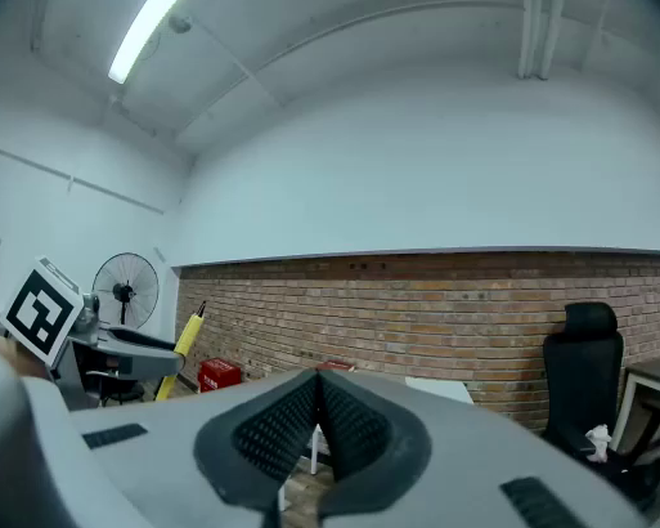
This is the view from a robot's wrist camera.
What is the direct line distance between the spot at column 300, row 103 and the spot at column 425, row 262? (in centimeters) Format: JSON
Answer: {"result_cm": 171.5}
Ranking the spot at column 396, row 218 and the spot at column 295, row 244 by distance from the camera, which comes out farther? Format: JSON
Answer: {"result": "spot at column 295, row 244"}
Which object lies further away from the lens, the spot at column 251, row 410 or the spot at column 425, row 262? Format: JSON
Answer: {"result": "spot at column 425, row 262"}
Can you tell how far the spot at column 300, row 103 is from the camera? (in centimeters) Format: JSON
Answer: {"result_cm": 147.1}
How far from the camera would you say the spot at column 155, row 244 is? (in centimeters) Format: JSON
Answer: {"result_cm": 183.6}
